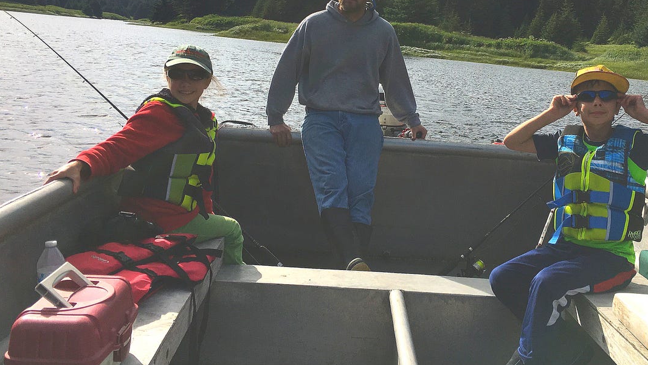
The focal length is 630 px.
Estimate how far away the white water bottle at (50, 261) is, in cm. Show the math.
Endpoints: (46, 241), (46, 277)
Physical size ≈ 13.7 cm
Apparent size = 277 − 241 = 36 px
Depth = focal length × physical size ÷ apparent size = 630 × 13.7 ÷ 36 = 239.8 cm
